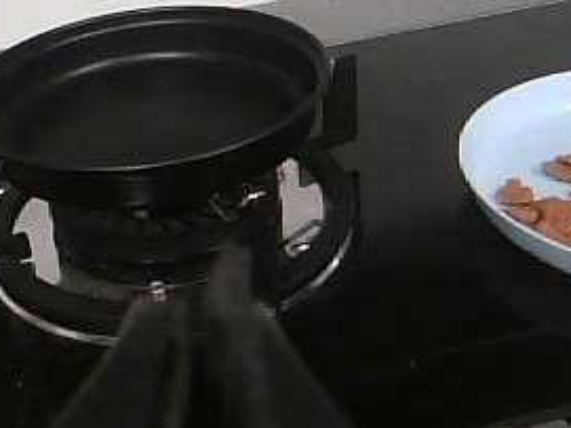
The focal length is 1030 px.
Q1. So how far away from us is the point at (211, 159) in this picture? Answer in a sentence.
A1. The depth is 15.3 inches.

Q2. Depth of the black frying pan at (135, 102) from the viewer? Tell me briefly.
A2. 19.6 inches.

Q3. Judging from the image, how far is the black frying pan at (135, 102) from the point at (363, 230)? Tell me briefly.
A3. Close to 5.0 inches.

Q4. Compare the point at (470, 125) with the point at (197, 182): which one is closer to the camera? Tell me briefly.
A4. the point at (197, 182)

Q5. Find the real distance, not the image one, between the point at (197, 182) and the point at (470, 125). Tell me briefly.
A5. Best guess: 6.9 inches.

